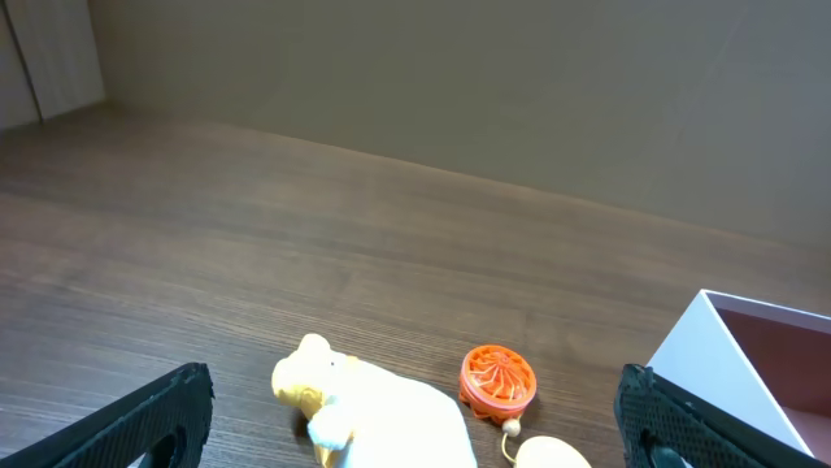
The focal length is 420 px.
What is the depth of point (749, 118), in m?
0.532
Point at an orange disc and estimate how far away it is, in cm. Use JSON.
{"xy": [497, 381], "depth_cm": 28.4}
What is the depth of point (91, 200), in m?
0.421
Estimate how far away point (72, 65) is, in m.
0.573
